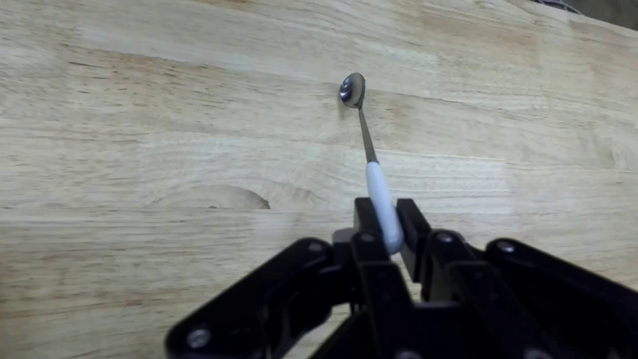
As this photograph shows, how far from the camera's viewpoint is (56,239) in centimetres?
20.3

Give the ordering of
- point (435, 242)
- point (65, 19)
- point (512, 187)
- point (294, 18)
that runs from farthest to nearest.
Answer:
point (512, 187)
point (294, 18)
point (65, 19)
point (435, 242)

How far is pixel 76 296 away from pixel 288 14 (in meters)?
0.242

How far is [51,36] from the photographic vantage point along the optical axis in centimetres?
22.8

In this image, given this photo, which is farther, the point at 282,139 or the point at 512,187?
the point at 512,187

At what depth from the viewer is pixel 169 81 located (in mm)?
246

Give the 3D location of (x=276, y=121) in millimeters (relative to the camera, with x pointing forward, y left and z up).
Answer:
(266, 32, 44)

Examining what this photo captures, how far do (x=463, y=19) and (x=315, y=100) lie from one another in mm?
193

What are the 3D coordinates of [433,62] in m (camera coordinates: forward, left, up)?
(0.334, -0.103, 0.109)

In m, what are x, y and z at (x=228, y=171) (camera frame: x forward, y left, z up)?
(0.245, 0.062, 0.007)

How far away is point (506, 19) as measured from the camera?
1.264 feet

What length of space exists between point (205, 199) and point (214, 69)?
0.310 ft

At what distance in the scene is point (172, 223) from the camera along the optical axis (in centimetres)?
22.6

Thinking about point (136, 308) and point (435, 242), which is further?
point (136, 308)

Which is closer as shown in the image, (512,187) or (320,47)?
(320,47)

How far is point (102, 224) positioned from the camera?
0.212 metres

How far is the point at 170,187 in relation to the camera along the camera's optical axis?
230 mm

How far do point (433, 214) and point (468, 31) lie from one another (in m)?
0.195

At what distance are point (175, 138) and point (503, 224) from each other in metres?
0.272

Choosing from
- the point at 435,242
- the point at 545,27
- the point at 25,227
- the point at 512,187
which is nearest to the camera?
the point at 435,242

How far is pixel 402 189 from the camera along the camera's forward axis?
11.38 inches

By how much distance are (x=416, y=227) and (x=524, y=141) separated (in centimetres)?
26.8

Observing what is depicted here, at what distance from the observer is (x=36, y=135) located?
21.2 cm
